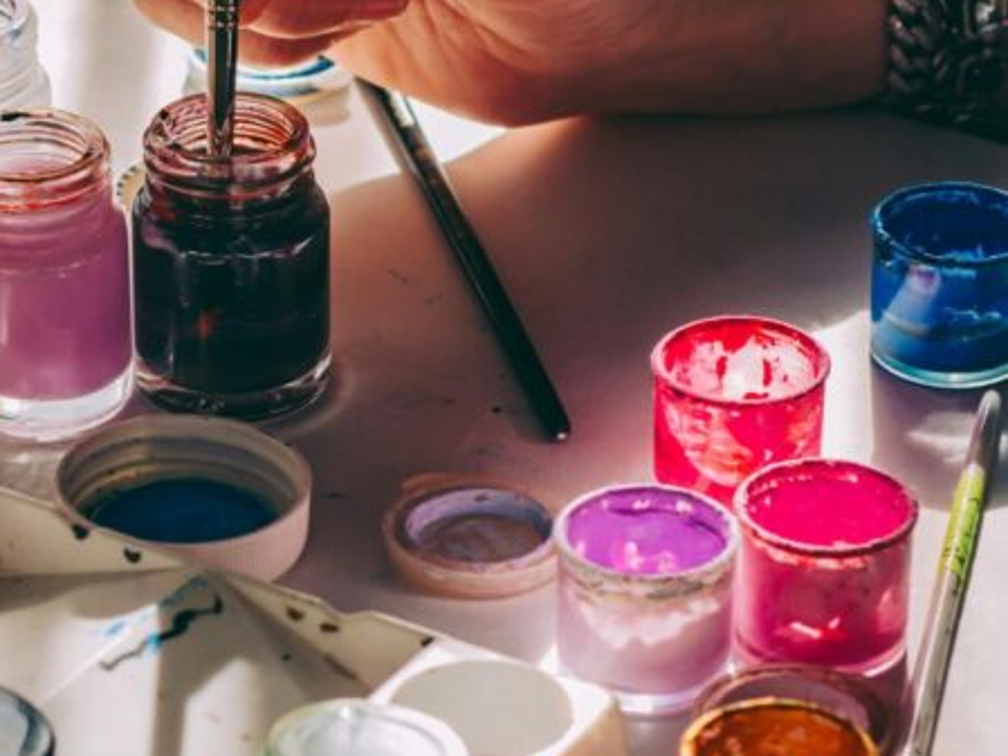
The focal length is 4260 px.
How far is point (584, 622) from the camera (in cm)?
70.2
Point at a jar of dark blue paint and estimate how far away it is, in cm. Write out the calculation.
Location: (232, 263)
Edge pixels: (234, 416), (239, 95)
Size in the image = sqrt((239 - 234)^2 + (416 - 95)^2) = 321 px
Real size ≈ 5.8 cm
Depth = focal length * real size / size in the image = 4260 * 5.8 / 321 = 77.0 cm
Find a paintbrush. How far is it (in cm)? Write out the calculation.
Location: (470, 254)
Edge pixels: (371, 84), (564, 438)
Size in the image = sqrt((564 - 371)^2 + (438 - 84)^2) = 403 px
Real size ≈ 7.8 cm
Depth = focal length * real size / size in the image = 4260 * 7.8 / 403 = 82.5 cm
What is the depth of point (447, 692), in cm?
67.4
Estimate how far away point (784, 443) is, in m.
0.748
